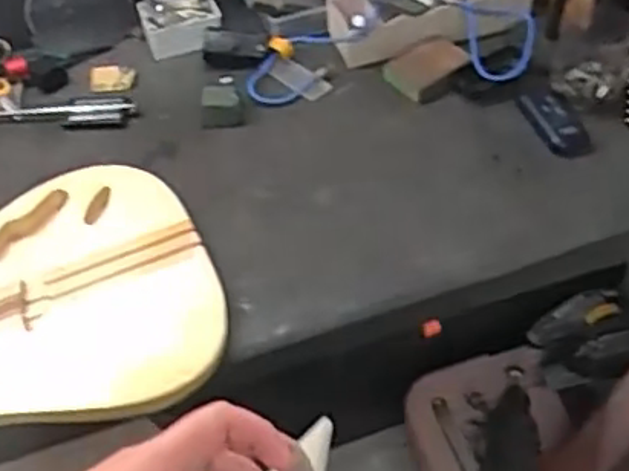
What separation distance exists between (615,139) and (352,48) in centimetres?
35.6

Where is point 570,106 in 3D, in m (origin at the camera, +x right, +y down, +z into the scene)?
(0.326, -0.166, 1.104)

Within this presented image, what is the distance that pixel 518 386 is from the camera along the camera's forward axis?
1296mm

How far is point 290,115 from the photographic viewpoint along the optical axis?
1.124 meters

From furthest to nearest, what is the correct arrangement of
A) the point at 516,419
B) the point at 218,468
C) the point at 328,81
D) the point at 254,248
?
1. the point at 516,419
2. the point at 328,81
3. the point at 254,248
4. the point at 218,468

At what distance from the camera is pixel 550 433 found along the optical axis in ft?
4.082

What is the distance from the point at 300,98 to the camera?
45.11 inches

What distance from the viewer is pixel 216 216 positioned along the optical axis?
1043 mm

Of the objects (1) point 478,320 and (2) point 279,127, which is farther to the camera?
(1) point 478,320

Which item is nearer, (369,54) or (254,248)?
(254,248)

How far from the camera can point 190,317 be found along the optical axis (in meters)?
0.883

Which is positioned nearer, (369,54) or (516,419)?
(369,54)

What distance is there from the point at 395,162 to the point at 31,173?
0.457 metres

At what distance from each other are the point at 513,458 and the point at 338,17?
0.667m

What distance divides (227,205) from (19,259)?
25.0 cm

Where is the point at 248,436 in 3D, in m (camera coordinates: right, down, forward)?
(-0.037, 0.114, 0.494)

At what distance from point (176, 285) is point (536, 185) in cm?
44.8

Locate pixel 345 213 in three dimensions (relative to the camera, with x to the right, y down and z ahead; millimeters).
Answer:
(37, -27, 1045)

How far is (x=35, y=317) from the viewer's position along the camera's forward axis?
90.9 cm

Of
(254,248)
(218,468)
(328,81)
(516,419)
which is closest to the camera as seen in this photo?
(218,468)

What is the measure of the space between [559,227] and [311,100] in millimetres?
364

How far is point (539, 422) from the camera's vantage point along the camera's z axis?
126.3cm

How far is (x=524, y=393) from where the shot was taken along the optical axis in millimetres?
1288
